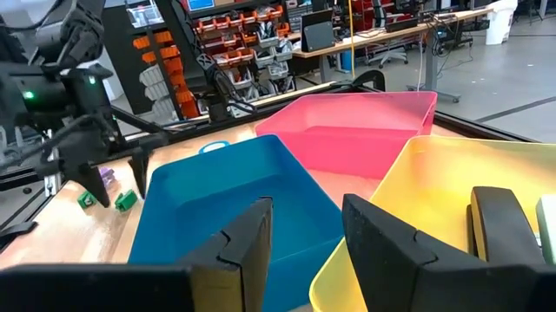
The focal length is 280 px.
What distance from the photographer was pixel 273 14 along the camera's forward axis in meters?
2.159

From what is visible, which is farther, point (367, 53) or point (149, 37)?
point (367, 53)

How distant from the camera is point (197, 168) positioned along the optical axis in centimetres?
42.1

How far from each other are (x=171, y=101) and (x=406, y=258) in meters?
3.059

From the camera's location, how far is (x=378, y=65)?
15.079ft

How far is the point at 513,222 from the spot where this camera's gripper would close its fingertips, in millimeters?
188

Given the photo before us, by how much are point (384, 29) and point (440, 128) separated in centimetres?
241.5

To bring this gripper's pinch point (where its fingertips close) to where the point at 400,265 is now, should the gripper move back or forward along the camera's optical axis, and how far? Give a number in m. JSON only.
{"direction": "back", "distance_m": 0.045}

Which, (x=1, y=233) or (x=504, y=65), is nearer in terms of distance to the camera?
(x=1, y=233)

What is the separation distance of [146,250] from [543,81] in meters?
3.671

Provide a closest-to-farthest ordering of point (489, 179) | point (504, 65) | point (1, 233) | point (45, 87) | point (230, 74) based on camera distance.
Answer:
point (489, 179)
point (45, 87)
point (1, 233)
point (230, 74)
point (504, 65)

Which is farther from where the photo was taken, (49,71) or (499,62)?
(499,62)

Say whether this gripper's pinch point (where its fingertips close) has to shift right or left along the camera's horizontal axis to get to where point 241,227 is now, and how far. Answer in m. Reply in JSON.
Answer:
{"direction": "left", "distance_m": 0.021}

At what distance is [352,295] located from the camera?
0.218 metres

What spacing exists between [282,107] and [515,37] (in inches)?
210.87

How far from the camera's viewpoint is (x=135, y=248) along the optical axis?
0.857ft

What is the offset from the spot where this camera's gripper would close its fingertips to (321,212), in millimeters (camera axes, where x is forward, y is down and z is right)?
(183, 38, 34)

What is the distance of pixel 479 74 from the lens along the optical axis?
3190 millimetres

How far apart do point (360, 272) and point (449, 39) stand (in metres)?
4.831

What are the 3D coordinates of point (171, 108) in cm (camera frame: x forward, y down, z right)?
(288.9, -51.2, -110.4)

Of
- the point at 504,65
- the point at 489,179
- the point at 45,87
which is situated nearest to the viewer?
the point at 489,179

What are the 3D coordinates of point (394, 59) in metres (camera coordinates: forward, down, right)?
(4.676, -1.658, 1.939)

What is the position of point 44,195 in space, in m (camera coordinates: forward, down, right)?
(0.573, 0.076, -0.482)

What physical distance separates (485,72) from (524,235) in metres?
3.894

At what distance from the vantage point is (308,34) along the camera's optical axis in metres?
2.205

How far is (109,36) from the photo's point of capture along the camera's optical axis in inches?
143.60

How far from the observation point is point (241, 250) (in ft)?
0.207
